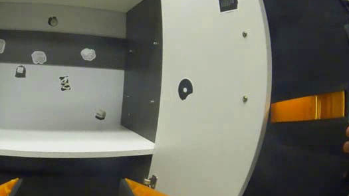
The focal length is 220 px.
which one is more distant pixel (124, 123) or the grey cabinet at (54, 66)
A. the grey cabinet at (54, 66)
B. pixel (124, 123)
B
How far from the camera would you say pixel (3, 176) is?
A. 68.5 cm
B. 111.1 cm
C. 26.1 cm
D. 42.3 cm
D
Less than 50 cm between the lens and pixel (246, 111)?
A. No
B. Yes
B
Give me the range from the camera to pixel (150, 108).
A. 108.5 cm
B. 52.9 cm
B
From where this photo was taken, how far away is pixel (94, 40)?
A. 35.2 cm
B. 62.0 cm
B
Depth of pixel (80, 166) from the viewer?
A. 126.8 cm
B. 60.1 cm
C. 87.3 cm
D. 184.2 cm
B
From this vantage point, how far off is pixel (61, 41)?
A. 32.6 cm
B. 56.0 cm
B
